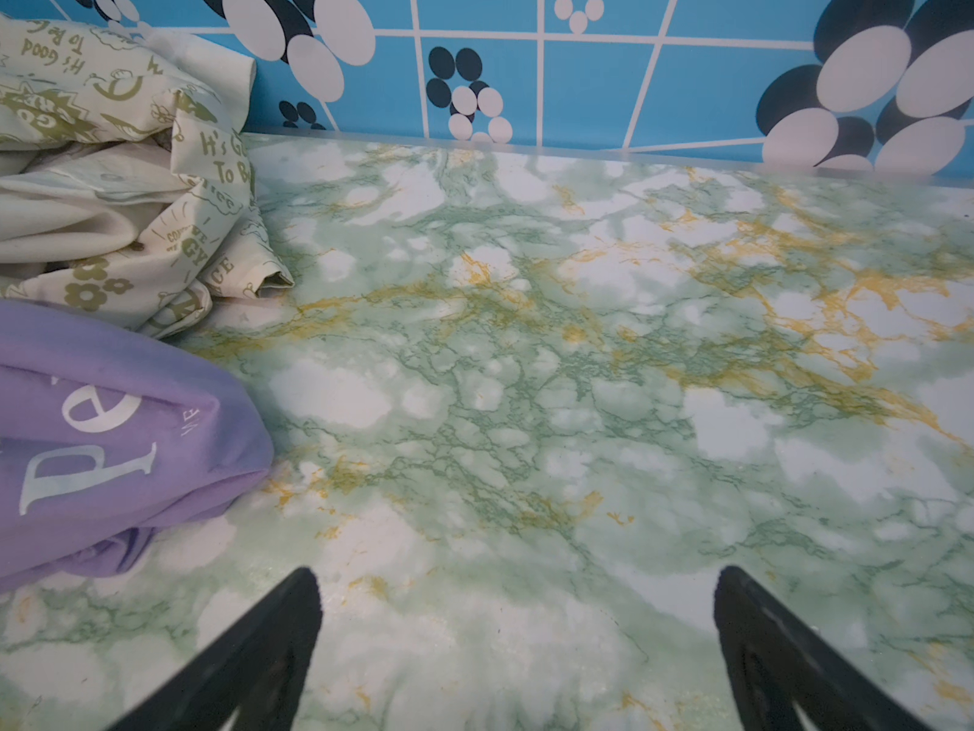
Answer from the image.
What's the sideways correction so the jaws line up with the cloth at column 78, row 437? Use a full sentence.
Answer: To line the gripper up with the cloth at column 78, row 437, it needs to move 21.8 cm left.
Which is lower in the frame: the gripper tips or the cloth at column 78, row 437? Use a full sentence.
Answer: In the frame, the gripper tips appear lower than the cloth at column 78, row 437.
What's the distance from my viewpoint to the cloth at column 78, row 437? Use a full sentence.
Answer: Relative to the camera, the cloth at column 78, row 437 sits at a depth of 20.6 cm.
